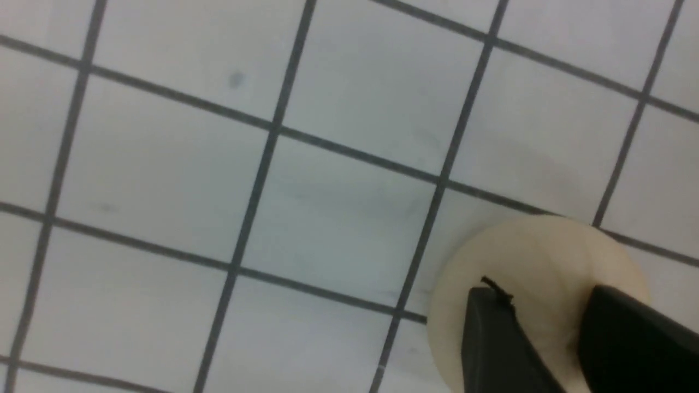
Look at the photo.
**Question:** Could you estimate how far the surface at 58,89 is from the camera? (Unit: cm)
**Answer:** 12.6 cm

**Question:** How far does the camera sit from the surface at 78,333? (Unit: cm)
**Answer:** 13.6 cm

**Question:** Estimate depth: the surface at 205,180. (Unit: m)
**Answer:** 0.134 m

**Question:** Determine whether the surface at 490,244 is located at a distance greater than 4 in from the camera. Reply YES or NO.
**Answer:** YES

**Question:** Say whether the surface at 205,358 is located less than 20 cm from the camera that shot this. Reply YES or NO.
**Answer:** YES

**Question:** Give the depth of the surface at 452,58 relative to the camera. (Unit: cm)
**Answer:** 13.8 cm

